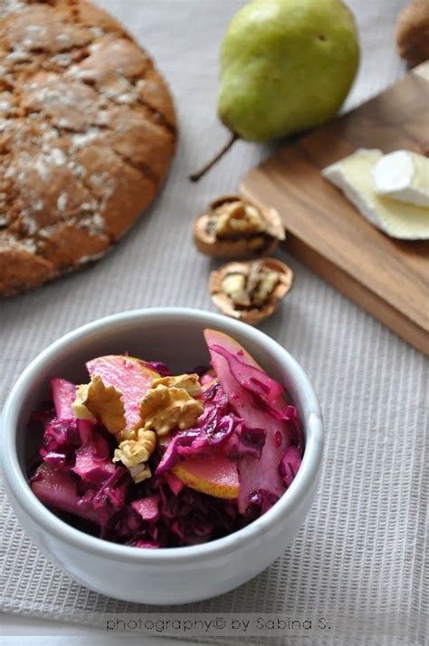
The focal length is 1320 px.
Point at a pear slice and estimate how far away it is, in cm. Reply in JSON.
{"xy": [253, 415], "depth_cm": 44.1}
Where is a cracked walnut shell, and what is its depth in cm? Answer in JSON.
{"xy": [237, 228], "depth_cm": 57.7}
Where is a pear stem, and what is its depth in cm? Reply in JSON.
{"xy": [214, 159], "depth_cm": 61.8}
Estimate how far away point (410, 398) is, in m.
0.53
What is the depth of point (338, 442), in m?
0.52
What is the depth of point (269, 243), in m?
0.58
